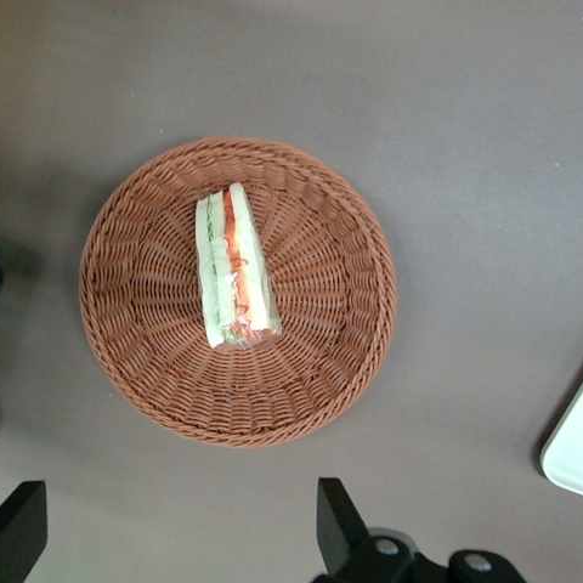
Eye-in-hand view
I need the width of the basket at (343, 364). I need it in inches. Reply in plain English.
About 11.4 inches, judging by the image.

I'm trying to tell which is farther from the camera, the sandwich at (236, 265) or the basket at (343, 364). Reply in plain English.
It's the basket.

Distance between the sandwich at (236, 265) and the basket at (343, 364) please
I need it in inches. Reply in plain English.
The distance is about 6.2 inches.

